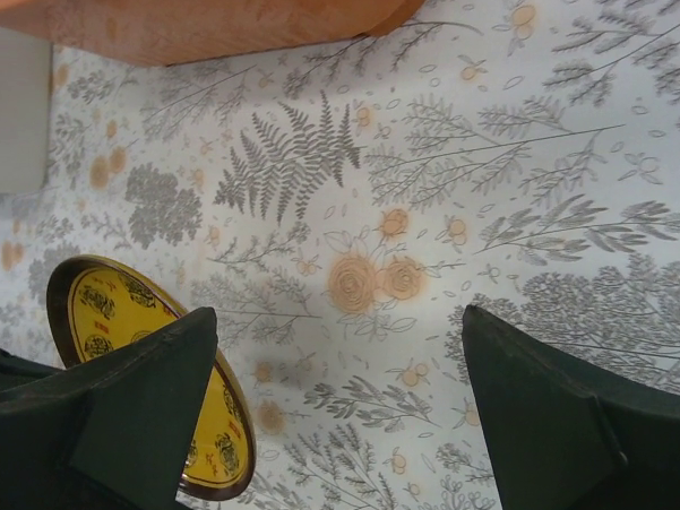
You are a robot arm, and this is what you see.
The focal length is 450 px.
the surface at x=457, y=329 camera depth: 283 mm
3D dist the surface at x=457, y=329 to the surface at x=67, y=230: 509 mm
camera depth of the surface at x=462, y=452: 281 mm
deeper of the surface at x=67, y=230 and the surface at x=165, y=253: the surface at x=67, y=230
